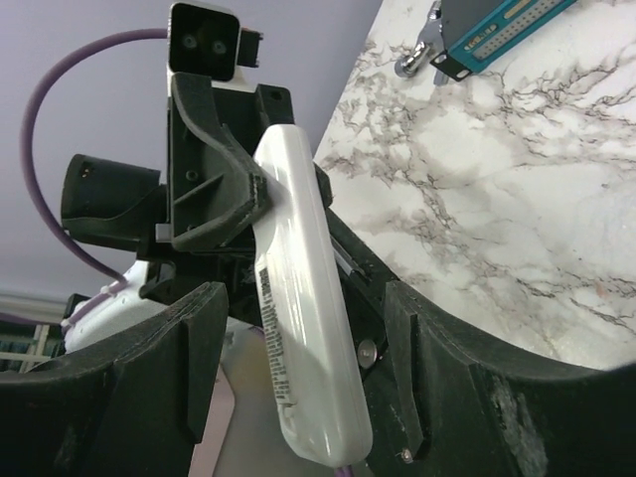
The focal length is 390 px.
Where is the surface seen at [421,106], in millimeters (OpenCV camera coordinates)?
(113, -149, 433)

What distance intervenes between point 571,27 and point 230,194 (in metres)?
0.305

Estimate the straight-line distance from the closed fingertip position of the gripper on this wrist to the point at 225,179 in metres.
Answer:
0.063

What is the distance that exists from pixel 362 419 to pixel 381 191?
0.357 metres

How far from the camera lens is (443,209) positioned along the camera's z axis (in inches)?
14.50

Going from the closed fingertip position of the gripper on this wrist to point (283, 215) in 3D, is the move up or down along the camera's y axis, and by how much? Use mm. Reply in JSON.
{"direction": "up", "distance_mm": 29}

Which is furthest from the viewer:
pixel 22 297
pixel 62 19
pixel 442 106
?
pixel 22 297

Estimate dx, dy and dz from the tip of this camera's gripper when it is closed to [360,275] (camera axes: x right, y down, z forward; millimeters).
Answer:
(53, 22, 311)

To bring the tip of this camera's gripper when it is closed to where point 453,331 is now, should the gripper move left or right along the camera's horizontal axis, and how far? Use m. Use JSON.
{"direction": "right", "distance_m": 0.038}

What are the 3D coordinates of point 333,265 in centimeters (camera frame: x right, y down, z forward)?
(0.5, 0.9, 14.3)

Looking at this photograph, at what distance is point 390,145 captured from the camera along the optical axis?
467mm

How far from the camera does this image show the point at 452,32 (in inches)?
13.77

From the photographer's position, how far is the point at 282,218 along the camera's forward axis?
0.149 m

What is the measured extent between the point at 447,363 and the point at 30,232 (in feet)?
2.225

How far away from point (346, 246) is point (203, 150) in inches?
12.19

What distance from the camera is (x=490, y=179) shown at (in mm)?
330

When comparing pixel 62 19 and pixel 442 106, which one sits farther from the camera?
pixel 62 19

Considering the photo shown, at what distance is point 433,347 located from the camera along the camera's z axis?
8.8 centimetres

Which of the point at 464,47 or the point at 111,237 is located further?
the point at 464,47

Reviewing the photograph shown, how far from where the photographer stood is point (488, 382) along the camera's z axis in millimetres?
60

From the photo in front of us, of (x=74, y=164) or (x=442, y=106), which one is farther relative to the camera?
(x=442, y=106)

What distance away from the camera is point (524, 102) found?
319mm

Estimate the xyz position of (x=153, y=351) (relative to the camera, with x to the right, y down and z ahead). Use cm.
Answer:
(-3.6, 2.4, 8.4)

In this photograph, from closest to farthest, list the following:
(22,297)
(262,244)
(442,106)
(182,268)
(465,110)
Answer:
(262,244) < (182,268) < (465,110) < (442,106) < (22,297)

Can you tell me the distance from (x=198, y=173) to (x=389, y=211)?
0.885 ft

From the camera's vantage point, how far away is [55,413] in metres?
0.053
